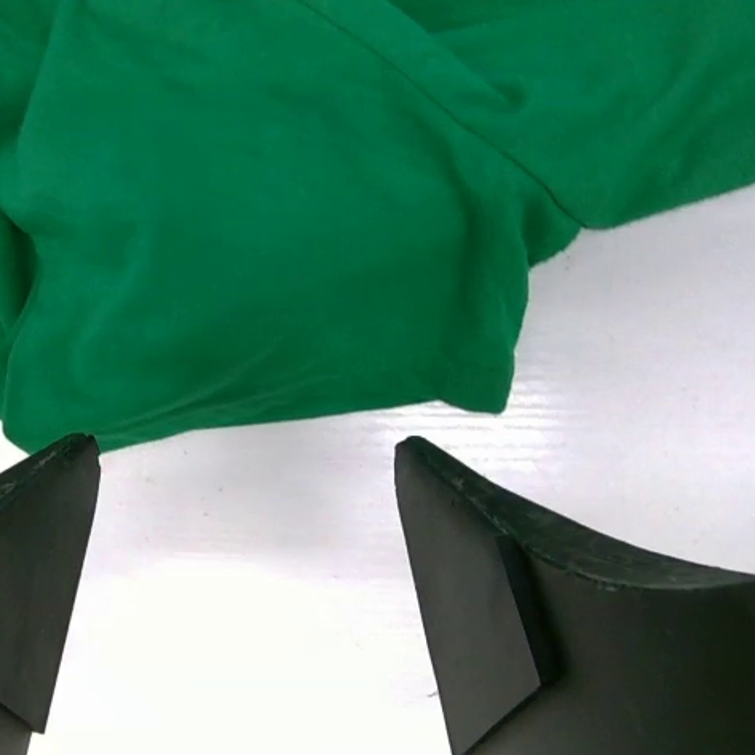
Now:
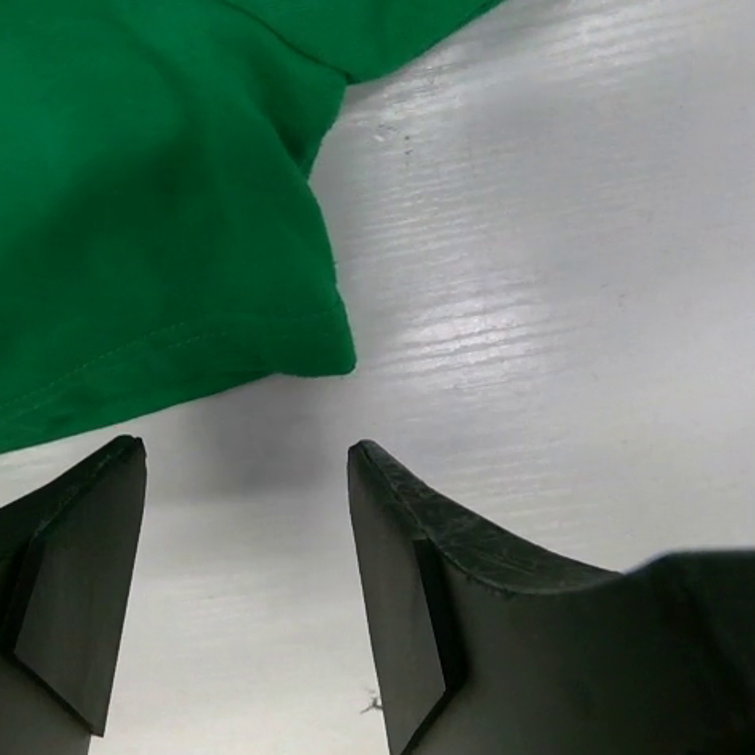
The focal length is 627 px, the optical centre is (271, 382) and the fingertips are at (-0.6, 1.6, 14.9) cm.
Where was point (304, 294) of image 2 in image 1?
[492, 353]
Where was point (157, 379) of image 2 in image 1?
[357, 389]
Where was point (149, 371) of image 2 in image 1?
[355, 383]
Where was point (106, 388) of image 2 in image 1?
[319, 390]
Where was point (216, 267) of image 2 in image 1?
[441, 322]
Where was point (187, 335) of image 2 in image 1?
[394, 363]
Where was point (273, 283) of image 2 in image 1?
[476, 340]
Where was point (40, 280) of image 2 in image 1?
[330, 309]
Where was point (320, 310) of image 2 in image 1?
[497, 366]
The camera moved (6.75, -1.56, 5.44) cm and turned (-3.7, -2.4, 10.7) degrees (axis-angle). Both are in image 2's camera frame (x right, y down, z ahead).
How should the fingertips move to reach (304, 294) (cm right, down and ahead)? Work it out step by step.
In image 1: (492, 353)
Lens distortion: small
Without the rotation = (492, 353) rotated by (3.7, 2.4, -10.7) degrees = (510, 268)
Parallax in x = 510 - 304 = 206 px
Pixels from centre = 510 - 271 = 239 px
Depth = (focal length * move right - pixels from centre * move ahead) / parallax = (627 * 6.75 - 239 * 5.44) / 206 = (4232.25 - 1300.16) / 206 = 2932.09 / 206 = 14.2 cm
Right of the camera = (x - centre x) * depth / focal length = (304 - 271) * 14.2 / 627 = 0.7 cm
Down from the camera = (y - centre y) * depth / focal length = (294 - 382) * 14.2 / 627 = -2.0 cm
From the fingertips = (right, down, depth) - fingertips = (0.7, -2.0, 14.2) - (-0.6, 1.6, 14.9) = (1.3, -3.6, -0.7) cm
If I closed now, would that point be between the fingertips? no
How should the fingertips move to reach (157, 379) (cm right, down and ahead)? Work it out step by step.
In image 1: (357, 389)
Lens distortion: small
Without the rotation = (357, 389) rotated by (3.7, 2.4, -10.7) degrees = (380, 330)
Parallax in x = 380 - 157 = 223 px
Pixels from centre = 380 - 271 = 109 px
Depth = (focal length * move right - pixels from centre * move ahead) / parallax = (627 * 6.75 - 109 * 5.44) / 223 = (4232.25 - 592.96) / 223 = 3639.29 / 223 = 16.3 cm
Right of the camera = (x - centre x) * depth / focal length = (157 - 271) * 16.3 / 627 = -3.0 cm
Down from the camera = (y - centre y) * depth / focal length = (379 - 382) * 16.3 / 627 = -0.1 cm
From the fingertips = (right, down, depth) - fingertips = (-3.0, -0.1, 16.3) - (-0.6, 1.6, 14.9) = (-2.4, -1.7, 1.4) cm
If I closed now, would that point be between the fingertips? no
